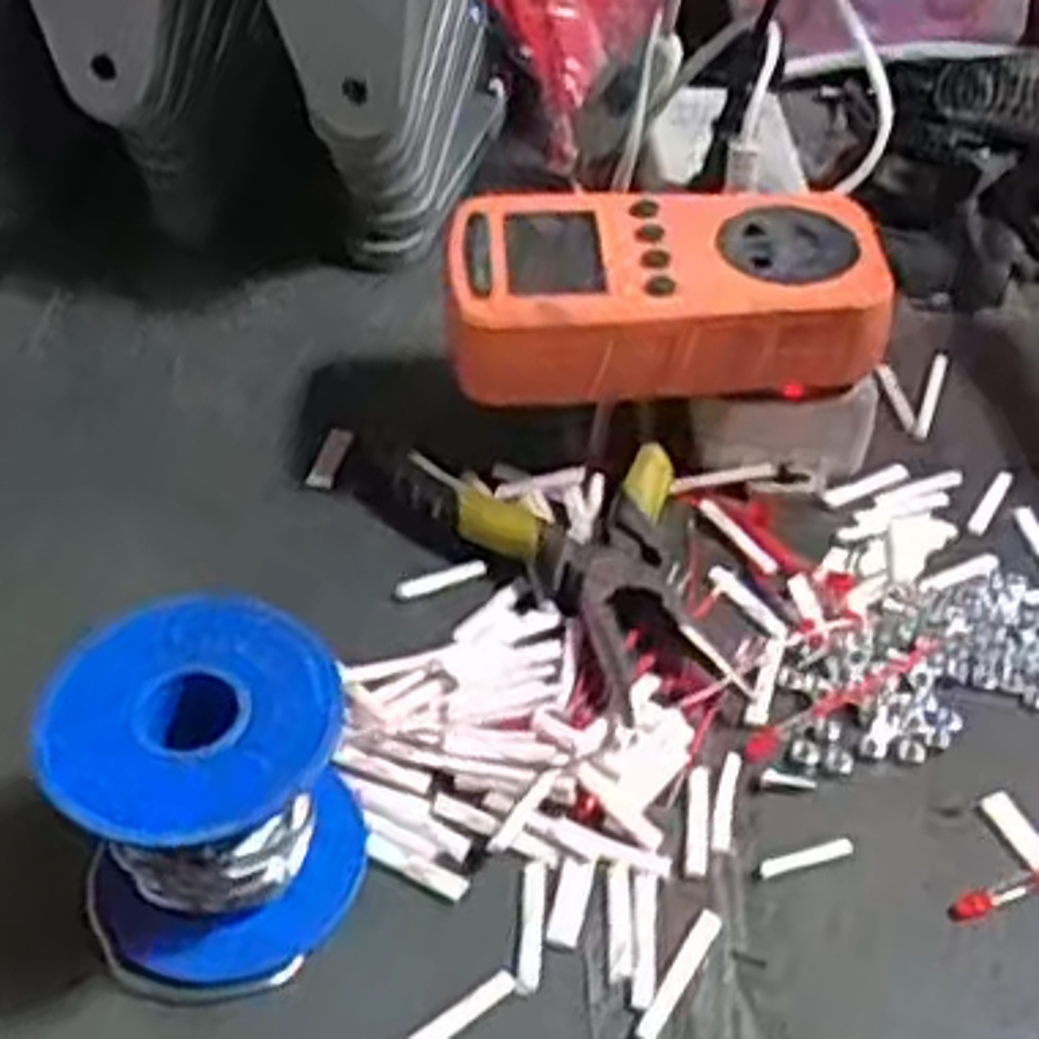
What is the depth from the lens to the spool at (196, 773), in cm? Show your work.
Edges: (196, 595), (196, 1000)
True span across the view ~ 9.0 cm
Span in the image = 1000 - 595 = 405 px
Focal length ~ 1530 px
Depth = focal length * true span / span in the image = 1530 * 9.0 / 405 = 34.0 cm
